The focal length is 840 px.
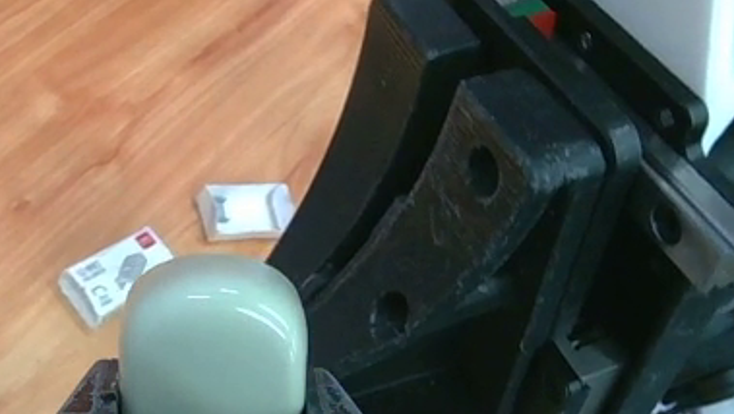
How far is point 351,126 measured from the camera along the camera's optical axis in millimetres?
159

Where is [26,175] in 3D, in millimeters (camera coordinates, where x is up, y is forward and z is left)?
(18, 422, 179)

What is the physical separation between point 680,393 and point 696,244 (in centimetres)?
36.5

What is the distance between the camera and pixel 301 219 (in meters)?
0.170

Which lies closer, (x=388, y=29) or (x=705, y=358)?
(x=388, y=29)

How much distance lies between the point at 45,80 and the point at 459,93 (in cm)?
38.4

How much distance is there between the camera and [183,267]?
0.391 ft

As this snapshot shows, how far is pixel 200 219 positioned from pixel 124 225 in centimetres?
4.6

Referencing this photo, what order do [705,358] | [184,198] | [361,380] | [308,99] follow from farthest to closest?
[308,99] → [184,198] → [705,358] → [361,380]

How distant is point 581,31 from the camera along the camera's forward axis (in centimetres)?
14.0

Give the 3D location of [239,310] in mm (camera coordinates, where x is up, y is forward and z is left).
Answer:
(-14, 115, 18)

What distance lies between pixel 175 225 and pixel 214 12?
0.551ft

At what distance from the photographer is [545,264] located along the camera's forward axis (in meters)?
0.138

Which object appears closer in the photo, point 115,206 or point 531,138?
point 531,138

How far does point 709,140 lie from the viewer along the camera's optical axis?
0.132 metres

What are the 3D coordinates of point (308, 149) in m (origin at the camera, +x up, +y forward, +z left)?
(0.036, 0.539, 0.039)

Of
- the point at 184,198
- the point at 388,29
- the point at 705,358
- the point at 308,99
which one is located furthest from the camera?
the point at 308,99

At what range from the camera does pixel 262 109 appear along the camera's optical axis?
53.5cm

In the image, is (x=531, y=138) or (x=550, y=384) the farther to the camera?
(x=550, y=384)

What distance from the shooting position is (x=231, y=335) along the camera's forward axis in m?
0.115

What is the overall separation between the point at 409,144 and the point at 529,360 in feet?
0.155

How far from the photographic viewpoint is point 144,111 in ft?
1.589

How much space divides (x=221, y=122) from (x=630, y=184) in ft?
1.325
